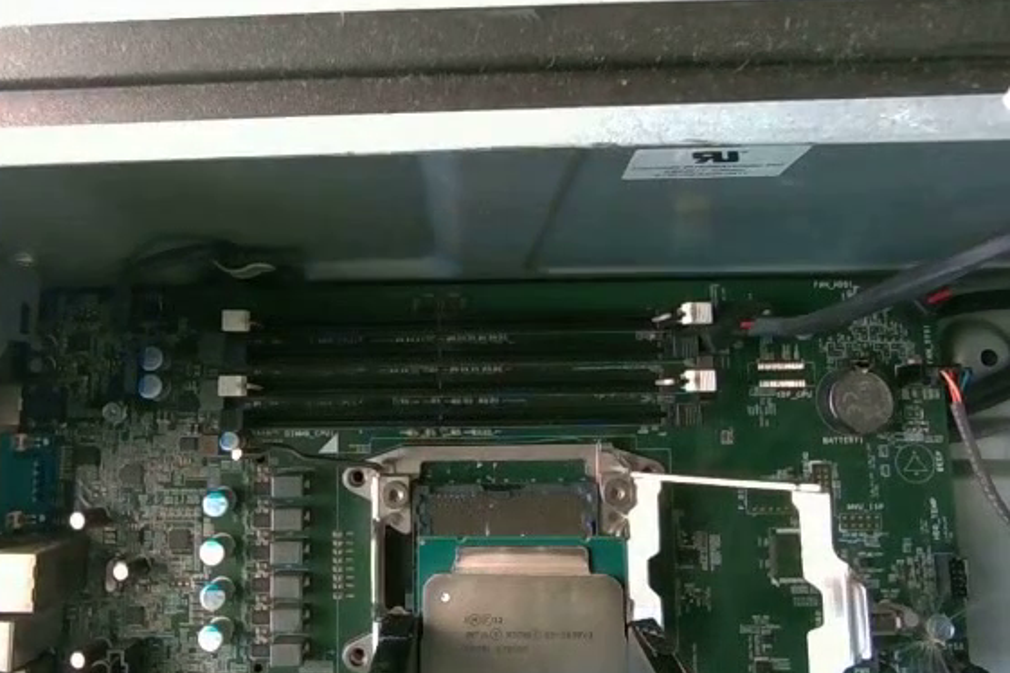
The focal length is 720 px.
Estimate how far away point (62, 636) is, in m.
0.23
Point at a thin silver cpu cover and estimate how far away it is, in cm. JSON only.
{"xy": [524, 652], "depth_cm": 14.5}
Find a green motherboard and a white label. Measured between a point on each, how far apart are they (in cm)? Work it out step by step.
Green motherboard: at (260, 394), depth ≈ 23.1 cm
White label: at (683, 162), depth ≈ 13.0 cm
Offset in the image plane ≈ 11.4 cm
Depth offset = 23.1 − 13.0 = 10.1 cm
Total distance = √(offset in the image plane² + depth offset²) = √(11.4² + 10.1²) = 15.2 cm
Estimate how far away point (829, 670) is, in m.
0.17
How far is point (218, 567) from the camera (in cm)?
22.9
